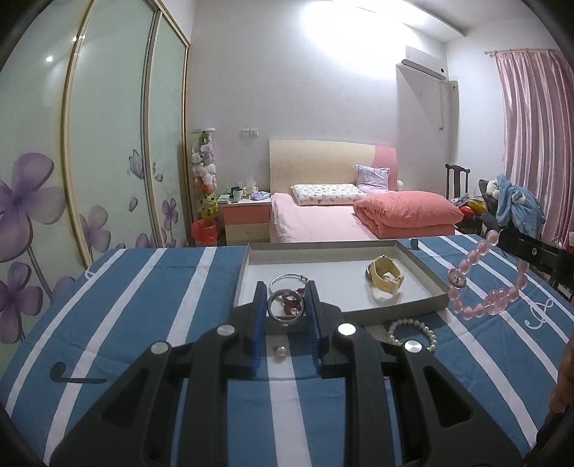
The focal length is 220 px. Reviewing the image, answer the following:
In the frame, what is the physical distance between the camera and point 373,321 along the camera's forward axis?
0.260 meters

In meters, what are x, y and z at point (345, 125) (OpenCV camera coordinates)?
(0.645, -1.190, 2.148)

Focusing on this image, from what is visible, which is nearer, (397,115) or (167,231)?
(167,231)

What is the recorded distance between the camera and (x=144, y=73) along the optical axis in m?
0.973

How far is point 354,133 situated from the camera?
219.2 cm

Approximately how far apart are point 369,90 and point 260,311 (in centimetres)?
273.5

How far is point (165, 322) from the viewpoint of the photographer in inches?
10.29

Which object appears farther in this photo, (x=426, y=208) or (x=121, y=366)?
(x=426, y=208)

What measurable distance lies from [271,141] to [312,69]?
96.7 cm

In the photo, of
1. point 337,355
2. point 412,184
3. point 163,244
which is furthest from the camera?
point 412,184

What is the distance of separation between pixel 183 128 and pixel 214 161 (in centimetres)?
50.4

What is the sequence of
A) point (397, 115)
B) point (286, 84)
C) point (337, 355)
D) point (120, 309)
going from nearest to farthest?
point (337, 355), point (120, 309), point (286, 84), point (397, 115)

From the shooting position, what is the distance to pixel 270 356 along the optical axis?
0.742 feet

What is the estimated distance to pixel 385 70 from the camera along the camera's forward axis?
1922 mm

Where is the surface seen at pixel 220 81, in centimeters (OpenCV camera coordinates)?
(-68.2, -159.3, 181.6)

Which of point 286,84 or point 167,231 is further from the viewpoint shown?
point 286,84

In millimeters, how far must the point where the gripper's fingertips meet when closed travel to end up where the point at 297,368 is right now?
138

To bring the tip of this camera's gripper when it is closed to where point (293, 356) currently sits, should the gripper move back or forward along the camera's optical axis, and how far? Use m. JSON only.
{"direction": "forward", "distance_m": 0.095}

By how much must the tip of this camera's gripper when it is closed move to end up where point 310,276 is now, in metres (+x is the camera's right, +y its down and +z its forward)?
(0.043, 0.039, 0.253)

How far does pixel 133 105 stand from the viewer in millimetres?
976

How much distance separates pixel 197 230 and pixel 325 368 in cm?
201.9

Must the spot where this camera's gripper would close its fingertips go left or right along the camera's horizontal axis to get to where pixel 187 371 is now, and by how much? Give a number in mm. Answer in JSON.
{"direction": "left", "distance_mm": 33}

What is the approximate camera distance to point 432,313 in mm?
271

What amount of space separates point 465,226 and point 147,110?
304.8 cm

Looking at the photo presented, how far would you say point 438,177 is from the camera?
98.02 inches

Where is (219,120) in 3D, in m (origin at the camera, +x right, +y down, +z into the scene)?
(-0.684, -1.170, 1.976)

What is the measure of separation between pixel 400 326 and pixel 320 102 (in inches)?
92.61
